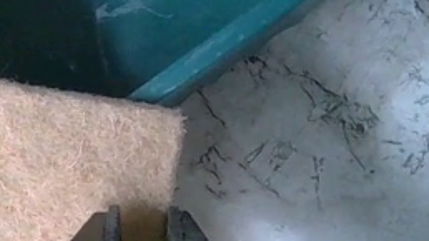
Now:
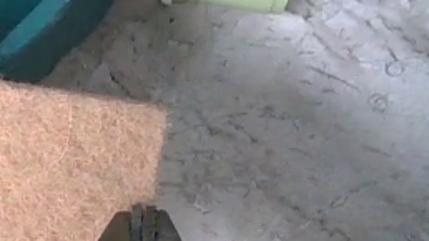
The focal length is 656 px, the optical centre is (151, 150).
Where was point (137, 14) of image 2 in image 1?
out of view
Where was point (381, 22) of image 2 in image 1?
out of view
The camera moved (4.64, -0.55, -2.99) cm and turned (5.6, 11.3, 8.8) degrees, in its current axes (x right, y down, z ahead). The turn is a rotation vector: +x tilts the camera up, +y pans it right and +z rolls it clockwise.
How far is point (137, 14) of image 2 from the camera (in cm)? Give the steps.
Same point in image 1: out of view, so can't triangulate
Depth by eye: about 23.1 cm
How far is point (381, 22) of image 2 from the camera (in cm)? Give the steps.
Same point in image 1: out of view, so can't triangulate
Depth by eye: about 21.3 cm
